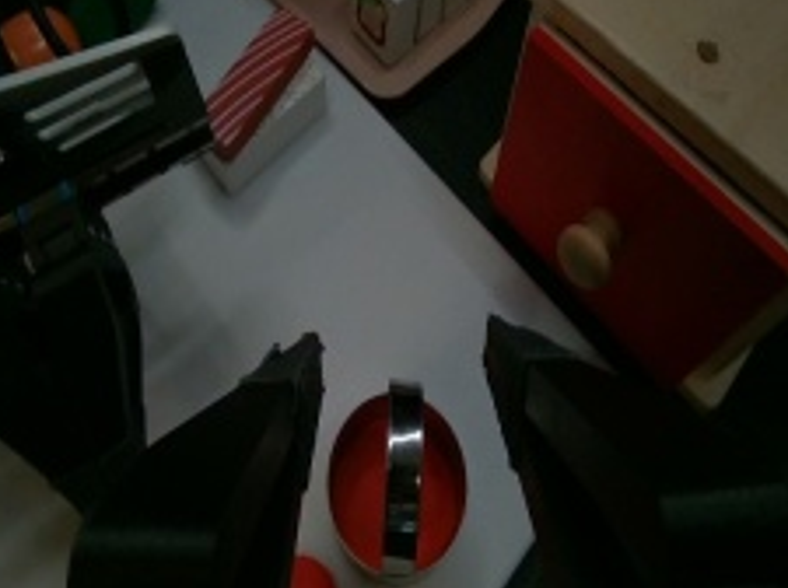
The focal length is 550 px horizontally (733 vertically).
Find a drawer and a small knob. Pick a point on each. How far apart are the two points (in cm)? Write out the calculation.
Drawer: at (649, 239), depth ~ 21.9 cm
Small knob: at (586, 246), depth ~ 22.5 cm
Difference in the image plane ~ 2.4 cm
Depth difference = 22.5 - 21.9 = 0.6 cm
Total distance = sqrt(difference in the image plane**2 + depth difference**2) = sqrt(2.4**2 + 0.6**2) = 2.5 cm
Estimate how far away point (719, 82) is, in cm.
19.4
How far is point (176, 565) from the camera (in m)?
0.070
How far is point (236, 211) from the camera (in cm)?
30.4
